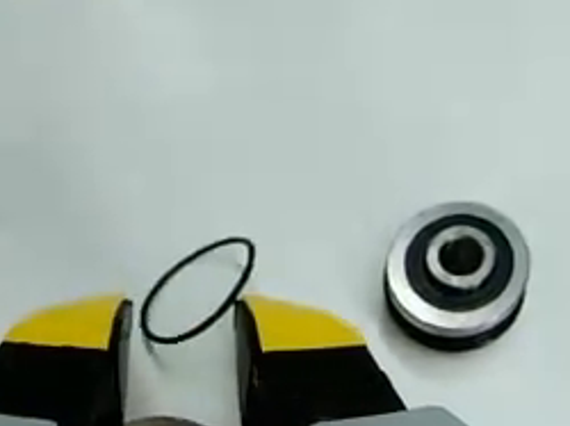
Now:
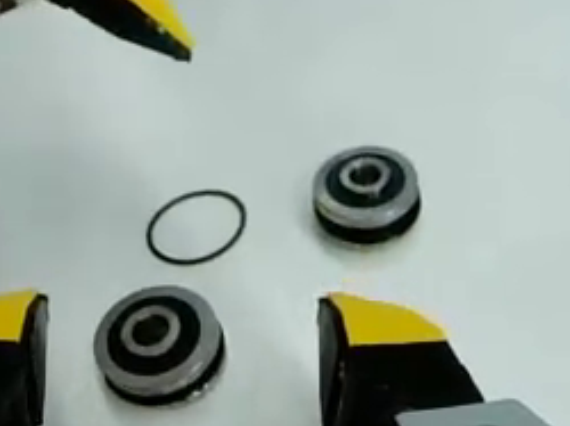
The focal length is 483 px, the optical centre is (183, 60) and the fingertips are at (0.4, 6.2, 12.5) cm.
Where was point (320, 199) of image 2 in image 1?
[392, 280]
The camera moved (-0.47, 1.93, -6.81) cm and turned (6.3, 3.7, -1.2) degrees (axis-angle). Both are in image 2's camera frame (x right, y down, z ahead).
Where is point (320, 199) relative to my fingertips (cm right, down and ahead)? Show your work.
In image 1: (392, 280)
Lens distortion: too large to triangulate
Estimated depth ~ 17.2 cm
Right of the camera ~ 5.2 cm
Down from the camera ~ 5.3 cm
From the fingertips = (right, down, depth) - fingertips = (5.2, 5.3, 17.2) - (0.4, 6.2, 12.5) = (4.8, -0.9, 4.7) cm
Between the fingers? no
